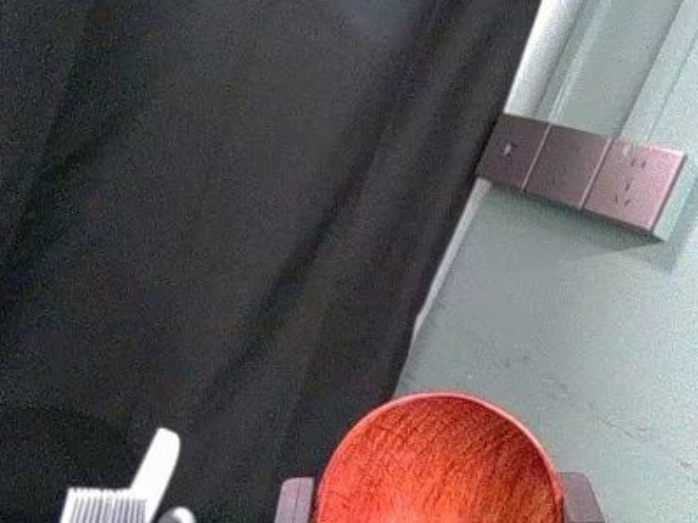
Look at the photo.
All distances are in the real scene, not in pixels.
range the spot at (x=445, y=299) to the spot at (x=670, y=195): 33.2 centimeters
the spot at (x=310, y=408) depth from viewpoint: 93.5 centimeters
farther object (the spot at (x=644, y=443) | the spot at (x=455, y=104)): the spot at (x=455, y=104)
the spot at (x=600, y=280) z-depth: 75.0 centimeters
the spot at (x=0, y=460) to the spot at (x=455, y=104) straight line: 65.6 centimeters
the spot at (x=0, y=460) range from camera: 72.0 centimeters
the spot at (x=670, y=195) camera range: 67.9 centimeters
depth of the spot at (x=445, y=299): 91.9 centimeters
